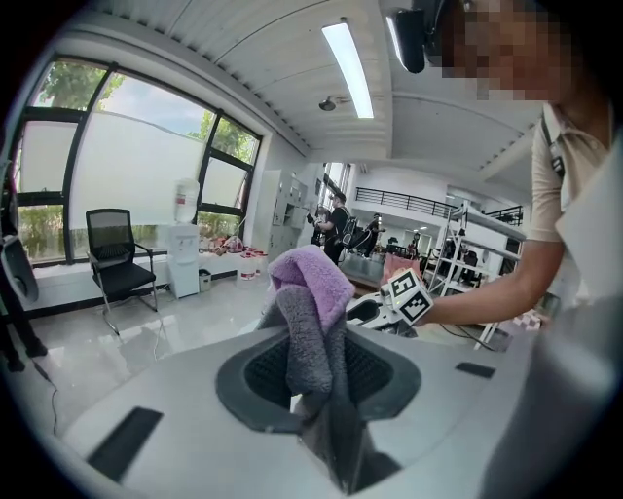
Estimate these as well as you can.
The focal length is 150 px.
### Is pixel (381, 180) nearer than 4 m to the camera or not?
no

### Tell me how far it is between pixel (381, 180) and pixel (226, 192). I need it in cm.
767.2 cm

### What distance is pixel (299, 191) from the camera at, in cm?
277.5 cm

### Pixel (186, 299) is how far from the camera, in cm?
139.3 cm

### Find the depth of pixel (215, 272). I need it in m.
2.028 m

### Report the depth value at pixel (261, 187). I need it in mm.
2403 mm

